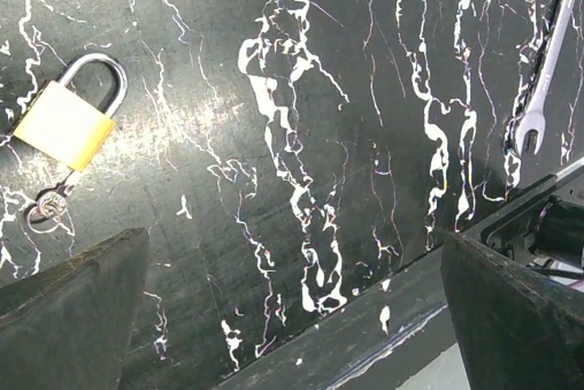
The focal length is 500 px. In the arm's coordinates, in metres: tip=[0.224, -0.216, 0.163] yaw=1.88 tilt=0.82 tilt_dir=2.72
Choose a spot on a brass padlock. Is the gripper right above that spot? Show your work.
Brass padlock: at (69, 119)
Spot straight below the gripper: (132, 145)
Gap right in the picture ≈ -0.032 m
Gap up in the picture ≈ 0.020 m
Picture right, in the arm's axes = (cos(yaw), sin(yaw)) = (cos(1.88), sin(1.88)) = (-0.304, 0.953)
Picture up, in the arm's axes = (-sin(yaw), cos(yaw)) = (-0.953, -0.304)
Move = gap right × picture right + gap up × picture up = -0.032 × (-0.304, 0.953) + 0.020 × (-0.953, -0.304) = (-0.009, -0.037) m
Target = tip + move = (0.224, -0.216) + (-0.009, -0.037) = (0.215, -0.253) m
Length of the move = √((-0.009)² + (-0.037)²) = 0.038 m
Lined up (within 0.02 m)? 0.038 ≥ 0.02, so no
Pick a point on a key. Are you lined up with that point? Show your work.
Key: at (48, 207)
Spot straight below the gripper: (132, 145)
Gap right in the picture ≈ -0.045 m
Gap up in the picture ≈ -0.026 m
Picture right, in the arm's axes = (cos(yaw), sin(yaw)) = (cos(1.88), sin(1.88)) = (-0.304, 0.953)
Picture up, in the arm's axes = (-sin(yaw), cos(yaw)) = (-0.953, -0.304)
Move = gap right × picture right + gap up × picture up = -0.045 × (-0.304, 0.953) + (-0.026) × (-0.953, -0.304) = (0.038, -0.035) m
Target = tip + move = (0.224, -0.216) + (0.038, -0.035) = (0.262, -0.251) m
Length of the move = √(0.038² + (-0.035)²) = 0.052 m
Lined up (within 0.02 m)? 0.052 ≥ 0.02, so no
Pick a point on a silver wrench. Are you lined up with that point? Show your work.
Silver wrench: at (553, 38)
Spot straight below the gripper: (132, 145)
Gap right in the picture ≈ 0.395 m
Gap up in the picture ≈ 0.052 m
Picture right, in the arm's axes = (cos(yaw), sin(yaw)) = (cos(1.88), sin(1.88)) = (-0.304, 0.953)
Picture up, in the arm's axes = (-sin(yaw), cos(yaw)) = (-0.953, -0.304)
Move = gap right × picture right + gap up × picture up = 0.395 × (-0.304, 0.953) + 0.052 × (-0.953, -0.304) = (-0.170, 0.361) m
Target = tip + move = (0.224, -0.216) + (-0.170, 0.361) = (0.054, 0.145) m
Length of the move = √((-0.170)² + 0.361²) = 0.399 m
Lined up (within 0.02 m)? 0.399 ≥ 0.02, so no
